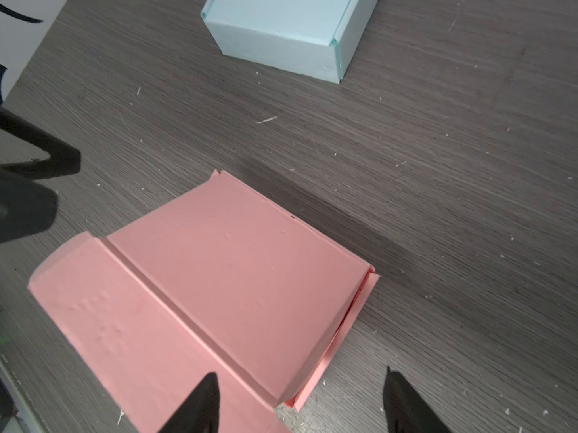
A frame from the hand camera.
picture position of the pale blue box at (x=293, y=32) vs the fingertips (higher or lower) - Higher
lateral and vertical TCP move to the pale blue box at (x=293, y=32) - Left 0.6 cm / up 13.1 cm
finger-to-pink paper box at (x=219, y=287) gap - 7.9 cm
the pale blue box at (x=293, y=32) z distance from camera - 23.3 cm
